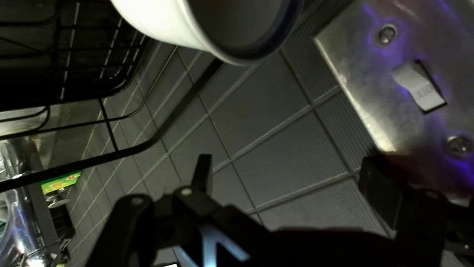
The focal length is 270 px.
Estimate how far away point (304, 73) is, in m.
0.17
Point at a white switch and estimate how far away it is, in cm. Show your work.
Position in the image: (419, 87)
Edge pixels: (402, 65), (432, 109)
Size in pixels = sqrt((432 - 402)^2 + (109 - 65)^2) = 53 px
Real size: about 2.5 cm
Depth = focal length * real size / size in pixels = 270 * 2.5 / 53 = 12.7 cm
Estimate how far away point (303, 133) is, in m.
0.18
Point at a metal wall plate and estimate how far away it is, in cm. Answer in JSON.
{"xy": [355, 70], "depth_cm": 14.7}
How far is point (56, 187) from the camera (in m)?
0.64
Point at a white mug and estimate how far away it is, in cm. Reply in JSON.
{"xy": [163, 22], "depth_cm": 12.7}
